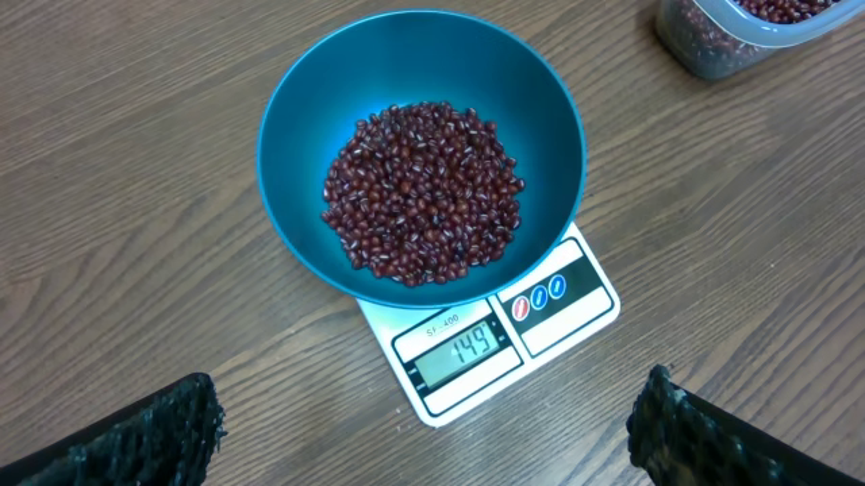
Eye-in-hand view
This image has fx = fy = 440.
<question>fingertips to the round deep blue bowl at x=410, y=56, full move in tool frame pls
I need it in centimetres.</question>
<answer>left by 1.4; up by 5.8; forward by 22.4</answer>
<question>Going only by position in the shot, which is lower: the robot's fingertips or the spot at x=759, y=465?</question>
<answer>the spot at x=759, y=465</answer>
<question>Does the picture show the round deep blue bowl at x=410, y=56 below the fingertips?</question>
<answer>no</answer>
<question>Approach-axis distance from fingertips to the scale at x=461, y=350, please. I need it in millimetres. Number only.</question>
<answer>151</answer>
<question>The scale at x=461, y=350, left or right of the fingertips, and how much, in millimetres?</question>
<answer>right by 18</answer>
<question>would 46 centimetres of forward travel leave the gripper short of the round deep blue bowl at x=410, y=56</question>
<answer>no</answer>
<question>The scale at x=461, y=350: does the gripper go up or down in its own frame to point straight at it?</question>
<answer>down</answer>
